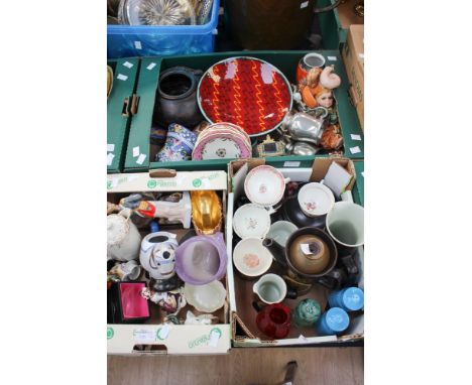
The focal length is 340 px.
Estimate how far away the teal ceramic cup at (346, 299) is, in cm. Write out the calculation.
Opposite edges: (328, 299), (364, 299)
Actual size ≈ 11.6 cm
Apparent size = 364 - 328 = 36 px
Depth = focal length × actual size / apparent size = 340 × 11.6 / 36 = 109.6 cm
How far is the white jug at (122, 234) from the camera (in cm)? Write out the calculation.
Opposite edges: (124, 208), (124, 261)
Actual size ≈ 18.6 cm
Apparent size = 261 - 208 = 53 px
Depth = focal length × actual size / apparent size = 340 × 18.6 / 53 = 119.3 cm
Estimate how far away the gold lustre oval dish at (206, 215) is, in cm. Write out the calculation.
Opposite edges: (206, 190), (206, 235)
Actual size ≈ 17.1 cm
Apparent size = 235 - 190 = 45 px
Depth = focal length × actual size / apparent size = 340 × 17.1 / 45 = 129.2 cm
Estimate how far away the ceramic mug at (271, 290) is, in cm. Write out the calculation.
Opposite edges: (252, 290), (294, 290)
Actual size ≈ 14.9 cm
Apparent size = 294 - 252 = 42 px
Depth = focal length × actual size / apparent size = 340 × 14.9 / 42 = 120.6 cm
